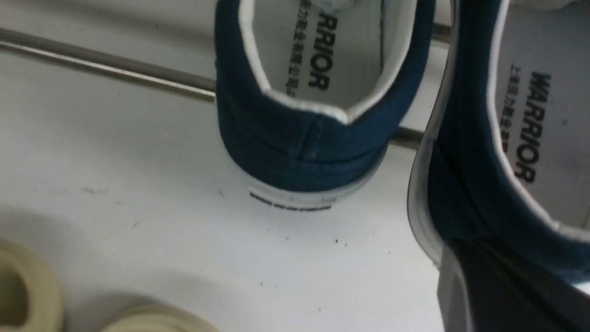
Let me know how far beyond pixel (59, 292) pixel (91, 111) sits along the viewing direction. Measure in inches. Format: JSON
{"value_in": 1.5}
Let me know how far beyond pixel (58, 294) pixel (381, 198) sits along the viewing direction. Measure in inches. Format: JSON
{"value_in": 1.6}
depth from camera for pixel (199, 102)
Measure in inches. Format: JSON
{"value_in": 10.4}
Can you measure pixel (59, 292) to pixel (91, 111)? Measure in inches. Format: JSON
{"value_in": 4.2}
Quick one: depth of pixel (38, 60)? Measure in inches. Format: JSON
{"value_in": 10.4}
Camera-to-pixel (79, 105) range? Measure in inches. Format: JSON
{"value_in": 10.2}
